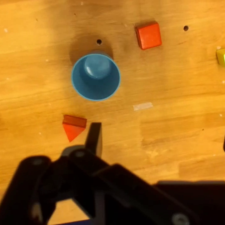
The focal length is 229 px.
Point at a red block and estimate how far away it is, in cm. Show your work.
Position in the image: (150, 36)
Opposite edges: (146, 22), (151, 47)
Apparent size = √((151 - 146)² + (47 - 22)²) = 25 px
Physical size ≈ 4.4 cm
Depth = focal length × physical size / apparent size = 229 × 4.4 / 25 = 40.3 cm
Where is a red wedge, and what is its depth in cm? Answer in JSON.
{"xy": [74, 126], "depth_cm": 48.2}
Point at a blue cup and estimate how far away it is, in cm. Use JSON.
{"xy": [95, 77], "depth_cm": 46.9}
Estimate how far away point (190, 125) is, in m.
0.539
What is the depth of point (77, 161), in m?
0.108
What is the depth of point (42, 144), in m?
0.539
